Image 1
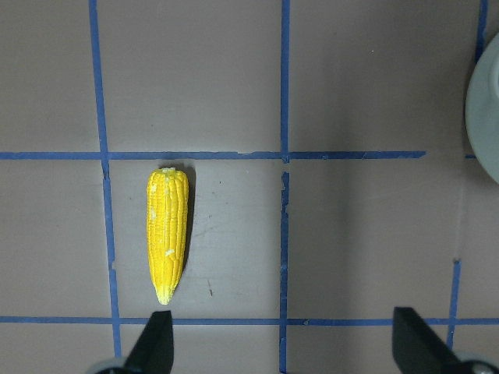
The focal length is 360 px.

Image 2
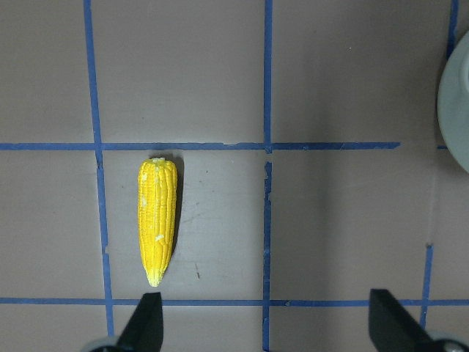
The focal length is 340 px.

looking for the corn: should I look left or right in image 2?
left

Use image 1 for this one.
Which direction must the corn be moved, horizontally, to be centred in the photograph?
right

